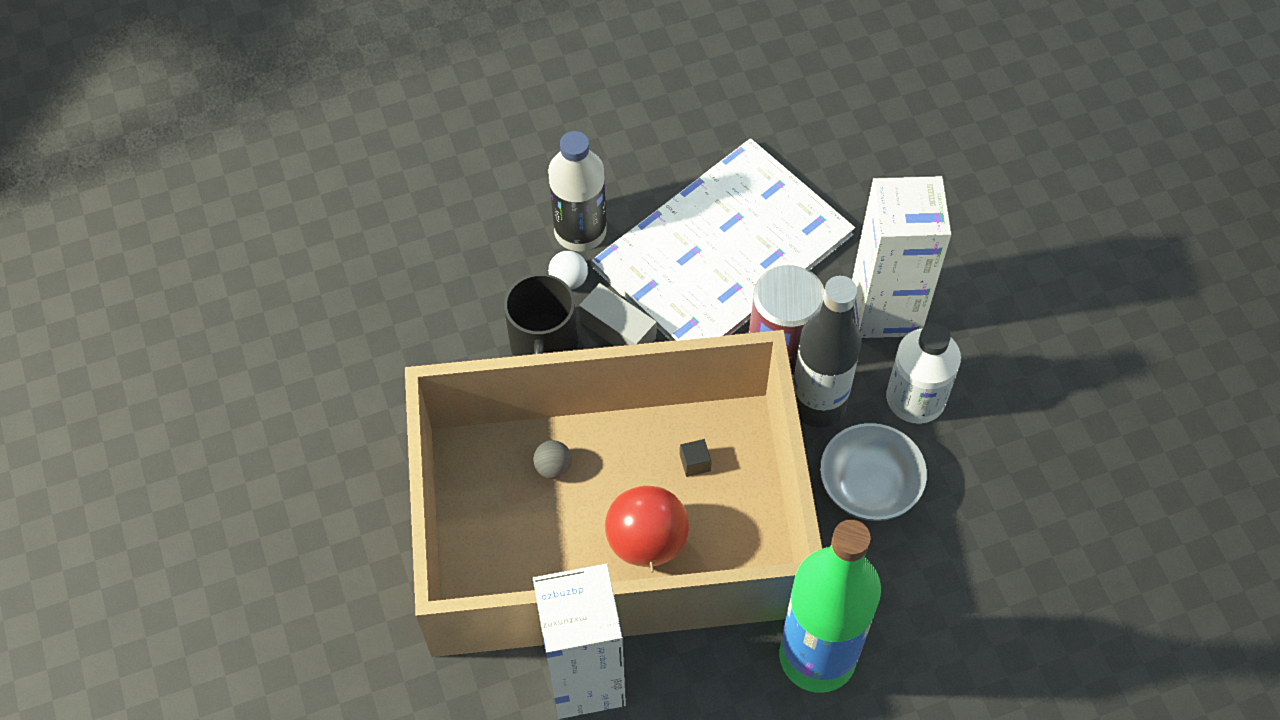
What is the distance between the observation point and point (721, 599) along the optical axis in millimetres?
1517

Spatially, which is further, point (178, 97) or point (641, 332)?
point (178, 97)

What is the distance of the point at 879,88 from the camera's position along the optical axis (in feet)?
6.246

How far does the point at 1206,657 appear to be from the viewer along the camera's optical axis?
1565 mm

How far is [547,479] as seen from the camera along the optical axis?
1658mm

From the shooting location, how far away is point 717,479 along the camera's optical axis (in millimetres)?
1657

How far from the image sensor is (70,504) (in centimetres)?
165.1

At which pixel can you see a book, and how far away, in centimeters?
(720,245), 178.1 centimeters

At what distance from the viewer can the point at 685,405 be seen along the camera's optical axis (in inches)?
66.86

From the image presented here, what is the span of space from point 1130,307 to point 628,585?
671 millimetres

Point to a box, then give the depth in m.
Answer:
(900, 255), 1.594 m

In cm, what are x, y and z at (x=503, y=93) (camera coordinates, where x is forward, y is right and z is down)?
(190.4, -16.2, -31.7)

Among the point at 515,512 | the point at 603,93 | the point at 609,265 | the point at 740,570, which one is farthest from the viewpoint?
the point at 603,93

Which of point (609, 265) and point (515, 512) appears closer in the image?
point (515, 512)

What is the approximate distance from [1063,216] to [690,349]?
505 mm

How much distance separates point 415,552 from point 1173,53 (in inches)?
43.38

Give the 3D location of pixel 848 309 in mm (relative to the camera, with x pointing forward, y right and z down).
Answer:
(1507, 196, -48)

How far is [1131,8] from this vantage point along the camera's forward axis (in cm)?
196.1

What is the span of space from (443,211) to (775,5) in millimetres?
494
